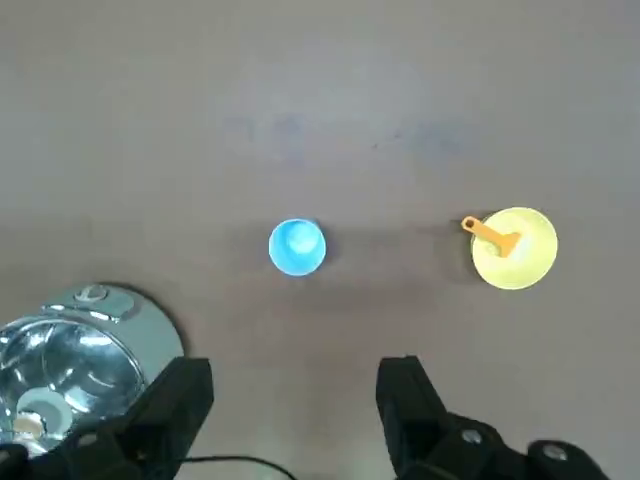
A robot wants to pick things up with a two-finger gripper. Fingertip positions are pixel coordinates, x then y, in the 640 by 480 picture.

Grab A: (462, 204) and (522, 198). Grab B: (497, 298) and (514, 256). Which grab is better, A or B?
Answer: B

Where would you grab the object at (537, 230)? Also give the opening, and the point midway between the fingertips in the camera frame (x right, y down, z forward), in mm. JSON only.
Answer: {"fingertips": [[460, 250], [518, 247]], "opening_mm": 86, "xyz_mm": [251, 7, 580]}

